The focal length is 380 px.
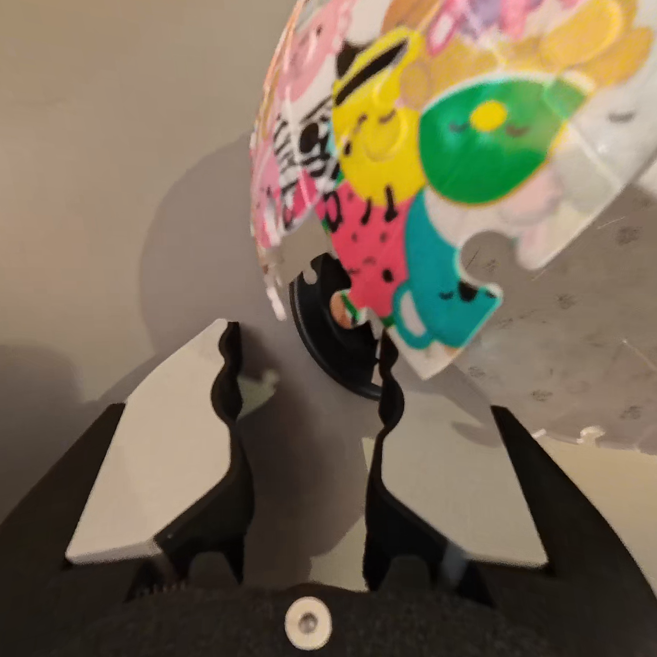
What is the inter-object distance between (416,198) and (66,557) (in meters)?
0.072

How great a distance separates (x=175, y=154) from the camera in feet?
0.488

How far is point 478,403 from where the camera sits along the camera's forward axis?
9.1cm

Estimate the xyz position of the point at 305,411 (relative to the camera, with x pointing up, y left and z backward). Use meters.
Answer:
(-0.033, 0.009, -0.146)

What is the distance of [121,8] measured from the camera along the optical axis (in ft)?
0.498

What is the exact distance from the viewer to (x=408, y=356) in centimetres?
5.2

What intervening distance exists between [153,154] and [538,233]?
0.486 ft

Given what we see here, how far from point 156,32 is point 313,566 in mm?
212

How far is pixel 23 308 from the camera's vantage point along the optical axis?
12.7cm

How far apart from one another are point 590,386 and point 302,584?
0.431 ft

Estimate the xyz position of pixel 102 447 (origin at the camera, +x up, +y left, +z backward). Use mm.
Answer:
(-24, 46, -74)

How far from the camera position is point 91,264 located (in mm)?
135

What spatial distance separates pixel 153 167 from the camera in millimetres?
146

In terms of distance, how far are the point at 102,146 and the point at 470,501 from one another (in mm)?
163

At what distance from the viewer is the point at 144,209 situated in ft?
0.467

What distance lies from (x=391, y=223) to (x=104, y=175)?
0.136m

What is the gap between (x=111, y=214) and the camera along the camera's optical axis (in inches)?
5.48

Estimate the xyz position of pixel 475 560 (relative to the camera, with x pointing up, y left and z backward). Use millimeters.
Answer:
(-37, -23, -59)
